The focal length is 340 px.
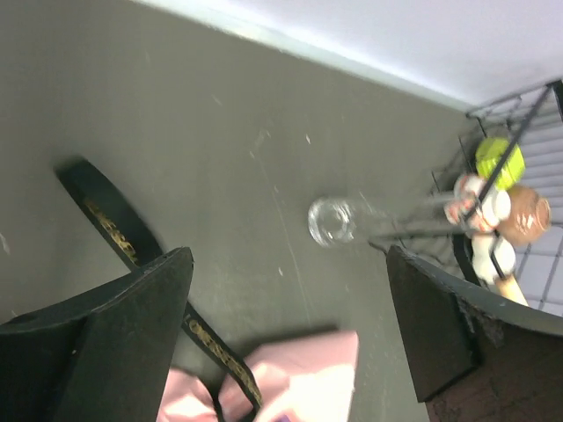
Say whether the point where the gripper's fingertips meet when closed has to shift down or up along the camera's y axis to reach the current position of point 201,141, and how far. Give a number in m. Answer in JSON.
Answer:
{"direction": "up", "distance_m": 0.101}

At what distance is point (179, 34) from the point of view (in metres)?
0.400

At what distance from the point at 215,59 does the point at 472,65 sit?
43.2 centimetres

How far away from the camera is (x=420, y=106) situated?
61.5cm

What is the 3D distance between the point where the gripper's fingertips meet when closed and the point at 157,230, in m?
0.261

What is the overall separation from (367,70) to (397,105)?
3.16 inches

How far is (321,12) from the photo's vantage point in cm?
44.4

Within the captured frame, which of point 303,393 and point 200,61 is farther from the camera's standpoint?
point 200,61

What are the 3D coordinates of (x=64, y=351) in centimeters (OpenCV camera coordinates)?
(-4.4, 2.8, 6.7)

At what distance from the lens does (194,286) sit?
0.385 metres

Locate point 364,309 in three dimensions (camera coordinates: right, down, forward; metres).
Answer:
(0.117, 0.145, 0.510)

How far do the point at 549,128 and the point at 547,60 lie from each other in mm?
245

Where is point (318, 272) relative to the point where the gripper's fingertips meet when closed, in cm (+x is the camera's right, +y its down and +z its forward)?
(4.3, 6.4, 32.3)

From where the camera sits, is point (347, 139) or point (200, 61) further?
point (347, 139)

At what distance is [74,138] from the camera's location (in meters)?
0.337

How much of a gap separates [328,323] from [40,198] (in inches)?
14.52

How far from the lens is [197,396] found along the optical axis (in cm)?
35.0

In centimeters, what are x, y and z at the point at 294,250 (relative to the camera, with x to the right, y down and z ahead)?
(1.1, 5.1, 45.5)

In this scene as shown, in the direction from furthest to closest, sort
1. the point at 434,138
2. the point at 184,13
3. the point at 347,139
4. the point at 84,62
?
1. the point at 434,138
2. the point at 347,139
3. the point at 184,13
4. the point at 84,62

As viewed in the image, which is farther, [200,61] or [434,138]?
[434,138]

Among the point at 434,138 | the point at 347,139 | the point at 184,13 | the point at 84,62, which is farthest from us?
the point at 434,138

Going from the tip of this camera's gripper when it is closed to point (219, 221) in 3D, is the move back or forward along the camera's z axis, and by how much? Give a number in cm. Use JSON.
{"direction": "forward", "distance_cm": 25.7}

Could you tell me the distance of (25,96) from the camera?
319 millimetres

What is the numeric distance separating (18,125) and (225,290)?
26.3cm

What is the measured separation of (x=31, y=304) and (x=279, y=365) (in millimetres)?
249

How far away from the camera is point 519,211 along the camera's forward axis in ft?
2.139

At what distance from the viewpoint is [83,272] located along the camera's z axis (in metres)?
0.331
